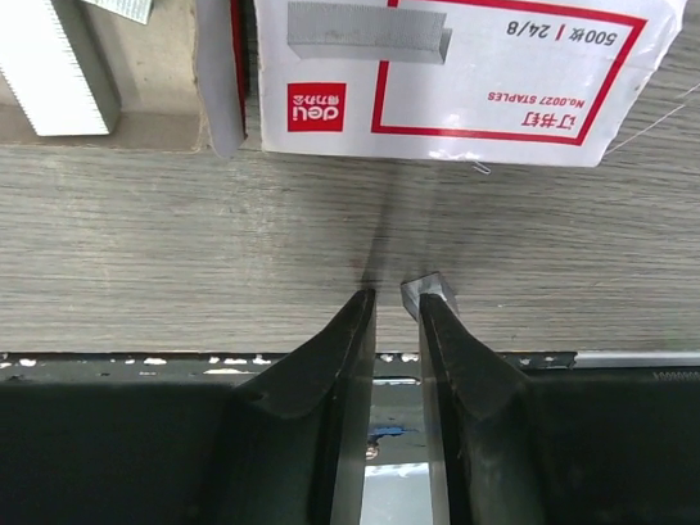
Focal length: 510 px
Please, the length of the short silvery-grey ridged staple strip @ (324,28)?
I'd guess 1.0 inches.

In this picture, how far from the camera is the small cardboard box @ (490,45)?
Looks like 3.3 inches.

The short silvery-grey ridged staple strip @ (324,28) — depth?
The depth is 3.0 inches.

